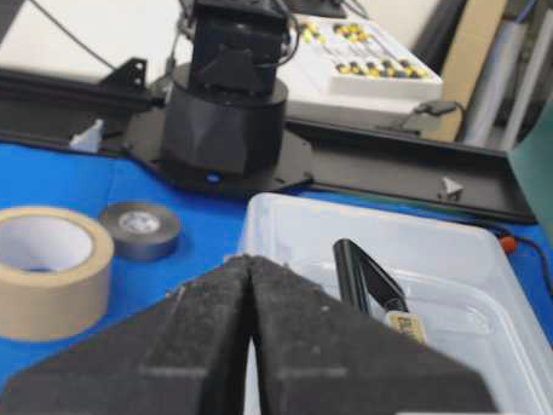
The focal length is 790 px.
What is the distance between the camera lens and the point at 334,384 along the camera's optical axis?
0.280ft

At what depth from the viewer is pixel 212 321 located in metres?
0.11

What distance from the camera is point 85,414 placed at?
0.08 m

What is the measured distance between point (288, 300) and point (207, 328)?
1.6 centimetres

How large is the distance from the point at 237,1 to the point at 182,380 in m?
0.64

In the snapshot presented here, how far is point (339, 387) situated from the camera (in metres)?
0.08

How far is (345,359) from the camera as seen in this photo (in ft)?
0.30

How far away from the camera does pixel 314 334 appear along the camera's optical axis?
0.337 feet

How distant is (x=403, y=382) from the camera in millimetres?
85

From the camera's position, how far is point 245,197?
763mm

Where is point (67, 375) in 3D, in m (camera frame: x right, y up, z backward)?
(-0.024, -0.019, -0.087)

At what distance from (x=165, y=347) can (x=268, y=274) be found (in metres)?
0.04

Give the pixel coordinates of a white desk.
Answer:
(94, 9)

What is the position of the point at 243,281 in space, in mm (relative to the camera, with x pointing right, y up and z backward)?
(-6, -13, -136)

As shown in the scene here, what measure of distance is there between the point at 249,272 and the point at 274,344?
0.130 ft
